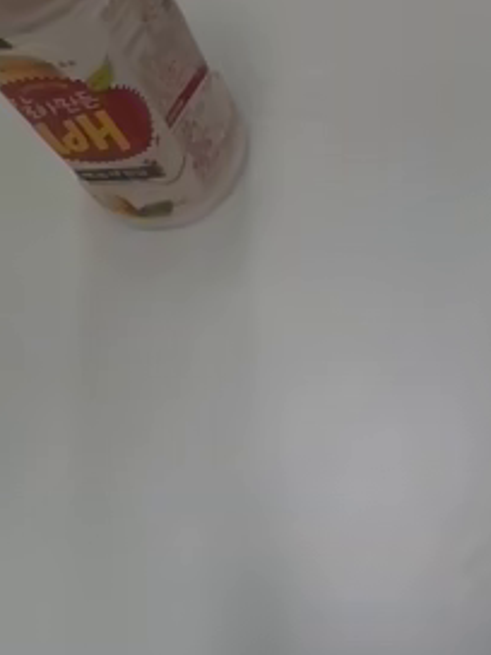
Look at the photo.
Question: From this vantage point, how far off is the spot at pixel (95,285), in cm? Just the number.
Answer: 37.9

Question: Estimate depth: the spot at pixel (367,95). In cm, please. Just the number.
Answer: 37.3

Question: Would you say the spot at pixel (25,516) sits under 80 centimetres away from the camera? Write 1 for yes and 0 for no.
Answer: 1

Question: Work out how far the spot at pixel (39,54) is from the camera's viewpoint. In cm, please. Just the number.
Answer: 25.7

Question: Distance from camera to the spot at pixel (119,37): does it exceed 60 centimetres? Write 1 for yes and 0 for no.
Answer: 0

